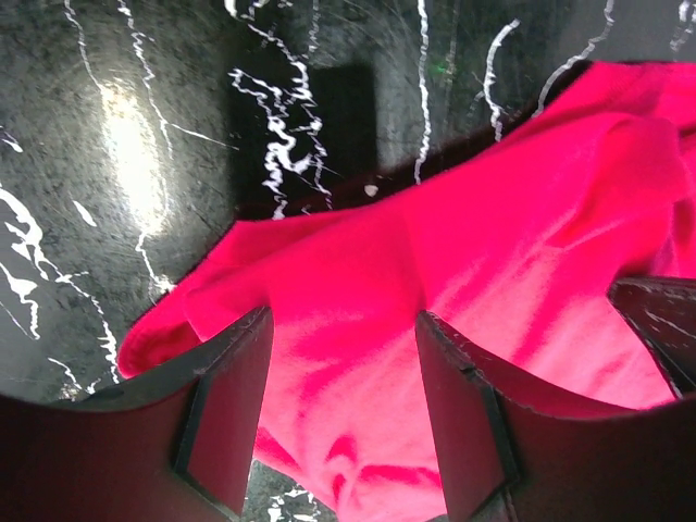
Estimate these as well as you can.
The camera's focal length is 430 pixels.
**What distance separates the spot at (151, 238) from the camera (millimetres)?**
156 millimetres

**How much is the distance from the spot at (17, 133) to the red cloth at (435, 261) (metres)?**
0.140 metres

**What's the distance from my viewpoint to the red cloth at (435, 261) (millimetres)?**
149 millimetres

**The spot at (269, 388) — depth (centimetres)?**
17.0 centimetres

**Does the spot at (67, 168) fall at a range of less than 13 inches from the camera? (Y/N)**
Y

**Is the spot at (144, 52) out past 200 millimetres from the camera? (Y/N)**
N

